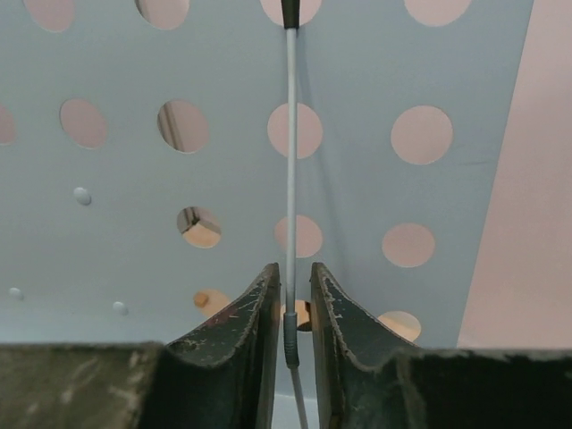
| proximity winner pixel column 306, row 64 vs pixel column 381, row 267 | pixel column 306, row 64 |
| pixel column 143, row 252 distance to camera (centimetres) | 17.6 |
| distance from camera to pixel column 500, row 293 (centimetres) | 62.7 |
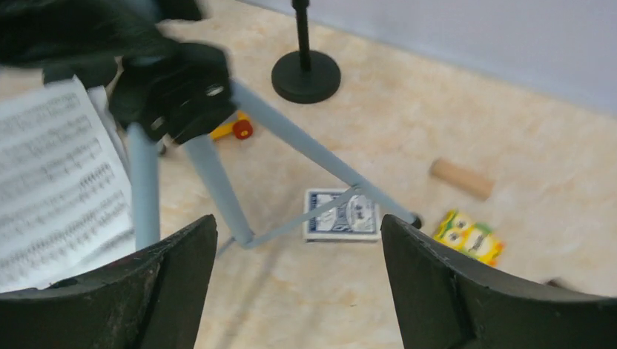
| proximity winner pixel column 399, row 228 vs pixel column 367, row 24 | pixel column 399, row 228 |
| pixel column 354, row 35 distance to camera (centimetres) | 59.6 |
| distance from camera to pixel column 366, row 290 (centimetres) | 35.4 |
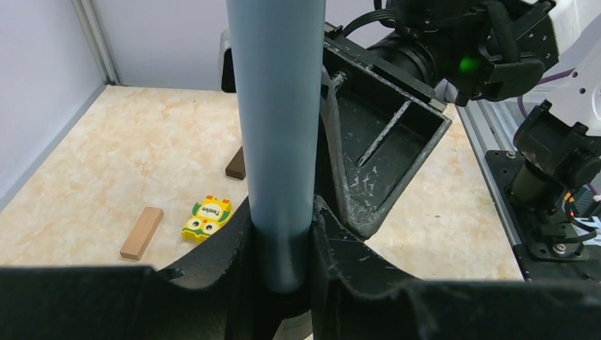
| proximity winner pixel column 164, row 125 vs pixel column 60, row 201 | pixel column 60, row 201 |
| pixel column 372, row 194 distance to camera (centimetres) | 17.1 |
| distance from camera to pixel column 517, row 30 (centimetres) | 26.7 |
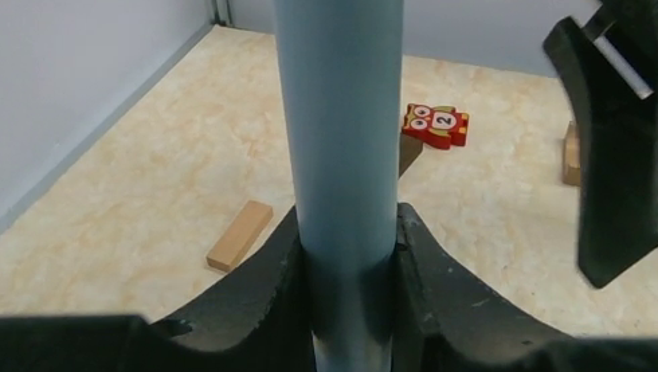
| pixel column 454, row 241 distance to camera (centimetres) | 52.7 |
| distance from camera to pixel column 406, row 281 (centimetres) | 10.1 |
